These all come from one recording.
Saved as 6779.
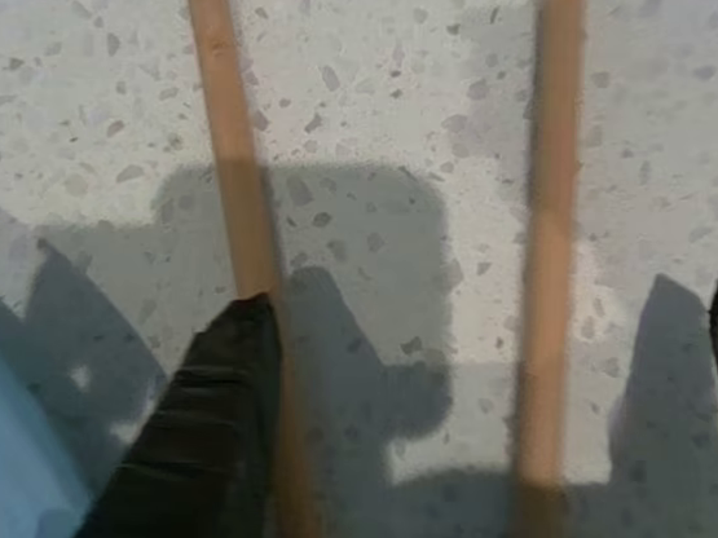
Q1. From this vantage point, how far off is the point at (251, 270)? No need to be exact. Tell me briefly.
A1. About 15cm.

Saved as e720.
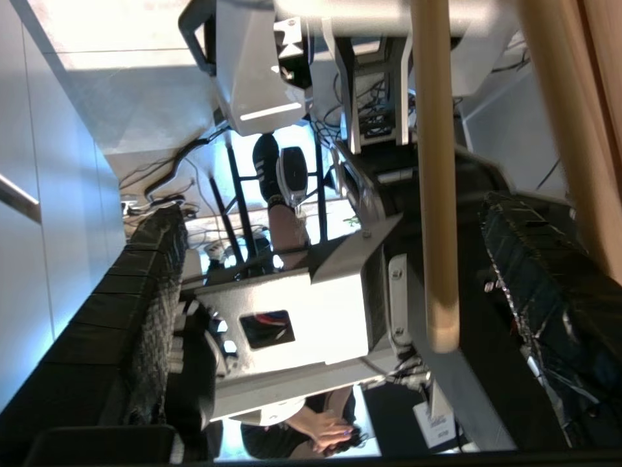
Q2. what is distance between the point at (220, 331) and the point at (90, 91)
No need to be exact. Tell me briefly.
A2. My estimate is 83cm.

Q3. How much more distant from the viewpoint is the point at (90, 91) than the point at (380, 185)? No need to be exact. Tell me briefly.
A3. Something like 46cm.

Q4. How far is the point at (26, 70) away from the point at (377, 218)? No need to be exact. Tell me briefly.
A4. ~63cm

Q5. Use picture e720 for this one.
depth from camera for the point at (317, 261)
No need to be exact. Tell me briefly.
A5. Maybe 42cm.

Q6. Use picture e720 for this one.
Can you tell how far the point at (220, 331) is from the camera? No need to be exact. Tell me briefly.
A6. Depth: 45cm.

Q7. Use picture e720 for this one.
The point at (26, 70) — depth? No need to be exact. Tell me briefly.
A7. I'd estimate 68cm.

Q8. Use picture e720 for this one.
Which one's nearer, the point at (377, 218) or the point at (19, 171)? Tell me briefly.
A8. The point at (377, 218) is nearer.

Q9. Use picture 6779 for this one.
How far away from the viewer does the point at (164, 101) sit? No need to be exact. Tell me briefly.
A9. The point at (164, 101) sits about 16cm away.

